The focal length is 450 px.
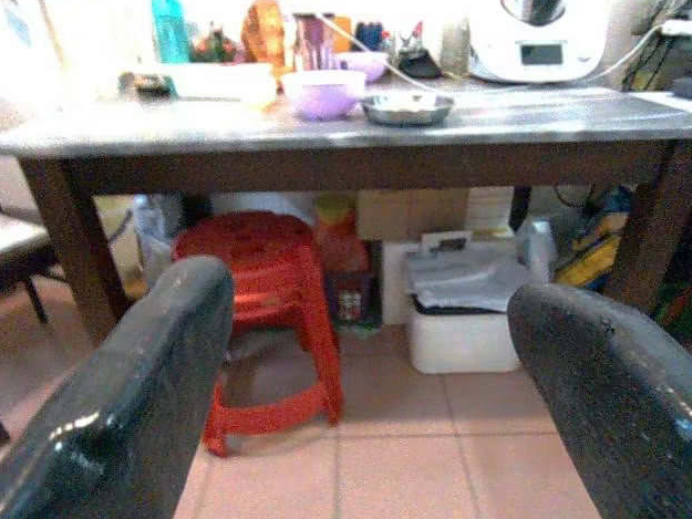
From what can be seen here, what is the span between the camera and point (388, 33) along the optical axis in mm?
1155

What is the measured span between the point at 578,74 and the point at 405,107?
0.48m

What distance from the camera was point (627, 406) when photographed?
0.07 m

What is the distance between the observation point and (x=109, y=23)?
1.16 meters

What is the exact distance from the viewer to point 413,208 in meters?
1.23

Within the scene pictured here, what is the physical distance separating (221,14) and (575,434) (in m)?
1.34

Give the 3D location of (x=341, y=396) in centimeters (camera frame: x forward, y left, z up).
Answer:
(109.4, 1.1, -33.4)

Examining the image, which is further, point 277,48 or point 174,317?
point 277,48

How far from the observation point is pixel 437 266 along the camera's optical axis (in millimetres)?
1196

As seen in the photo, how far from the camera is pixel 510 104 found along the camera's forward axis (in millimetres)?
836

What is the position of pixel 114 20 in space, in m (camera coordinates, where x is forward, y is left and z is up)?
(1.157, 0.594, 0.614)

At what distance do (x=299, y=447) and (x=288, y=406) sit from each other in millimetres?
136

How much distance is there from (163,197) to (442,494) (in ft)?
3.30

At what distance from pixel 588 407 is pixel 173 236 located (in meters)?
1.32

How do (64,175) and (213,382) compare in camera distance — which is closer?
(213,382)

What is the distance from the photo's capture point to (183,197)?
129.2 cm

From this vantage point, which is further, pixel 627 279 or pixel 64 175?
pixel 627 279

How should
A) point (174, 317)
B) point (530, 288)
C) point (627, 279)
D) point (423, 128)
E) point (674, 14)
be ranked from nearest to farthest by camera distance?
point (174, 317), point (530, 288), point (423, 128), point (627, 279), point (674, 14)

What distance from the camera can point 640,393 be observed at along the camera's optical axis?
65 millimetres

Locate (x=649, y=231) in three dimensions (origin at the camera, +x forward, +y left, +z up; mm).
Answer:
(777, -529, 48)

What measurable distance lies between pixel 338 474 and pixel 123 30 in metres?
1.22

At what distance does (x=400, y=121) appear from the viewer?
0.68 meters

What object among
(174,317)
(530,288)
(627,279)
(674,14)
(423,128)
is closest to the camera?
(174,317)
